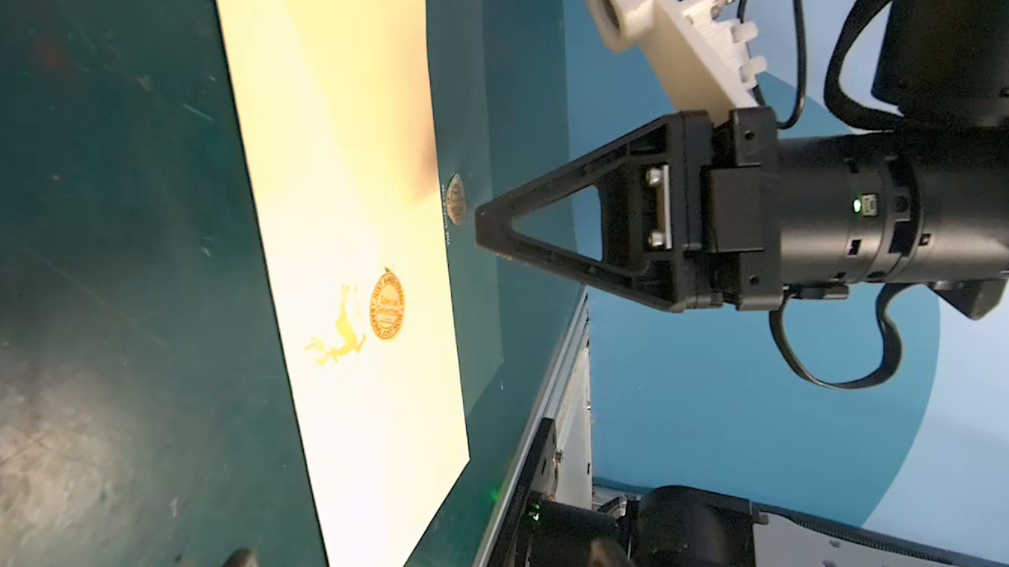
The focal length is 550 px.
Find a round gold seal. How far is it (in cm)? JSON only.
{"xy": [390, 290], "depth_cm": 22.0}
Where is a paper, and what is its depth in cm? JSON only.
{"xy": [324, 26], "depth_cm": 17.3}
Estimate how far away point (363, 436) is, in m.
0.208
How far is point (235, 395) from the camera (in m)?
0.148
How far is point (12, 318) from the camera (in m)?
0.097
